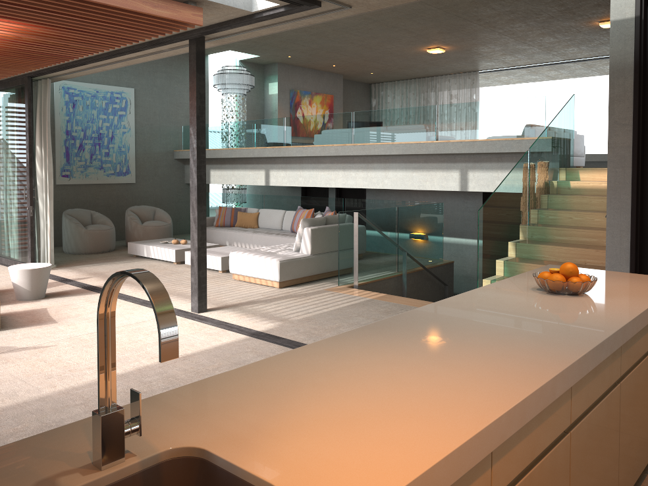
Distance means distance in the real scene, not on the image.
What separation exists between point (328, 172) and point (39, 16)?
21.6ft

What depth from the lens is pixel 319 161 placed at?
35.3 feet

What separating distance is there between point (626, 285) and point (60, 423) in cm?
344

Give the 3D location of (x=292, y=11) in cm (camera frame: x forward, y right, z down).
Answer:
(487, -28, -200)

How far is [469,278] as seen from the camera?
35.5 ft

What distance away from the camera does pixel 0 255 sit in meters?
9.56

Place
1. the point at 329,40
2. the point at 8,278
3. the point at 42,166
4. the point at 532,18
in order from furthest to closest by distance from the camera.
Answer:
the point at 329,40 > the point at 532,18 > the point at 42,166 > the point at 8,278

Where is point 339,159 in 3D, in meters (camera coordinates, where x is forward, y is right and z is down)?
(10.43, 0.28, -1.52)

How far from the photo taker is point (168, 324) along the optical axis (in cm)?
113

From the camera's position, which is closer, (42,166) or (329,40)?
(42,166)

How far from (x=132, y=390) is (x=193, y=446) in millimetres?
195

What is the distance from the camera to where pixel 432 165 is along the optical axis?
920 cm

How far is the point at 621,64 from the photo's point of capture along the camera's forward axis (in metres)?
4.68

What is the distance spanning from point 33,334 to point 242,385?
14.9 feet

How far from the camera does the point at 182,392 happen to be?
1730 millimetres

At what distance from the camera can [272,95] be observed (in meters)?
15.0

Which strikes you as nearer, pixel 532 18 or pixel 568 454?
pixel 568 454

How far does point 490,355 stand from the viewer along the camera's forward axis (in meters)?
2.07

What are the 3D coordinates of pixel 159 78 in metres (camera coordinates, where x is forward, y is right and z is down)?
(12.81, -3.70, -3.71)

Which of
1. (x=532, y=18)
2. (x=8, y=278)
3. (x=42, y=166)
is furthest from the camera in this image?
(x=532, y=18)

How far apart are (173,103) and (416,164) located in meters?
6.52

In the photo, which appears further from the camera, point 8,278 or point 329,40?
point 329,40

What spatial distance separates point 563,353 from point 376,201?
28.3 feet
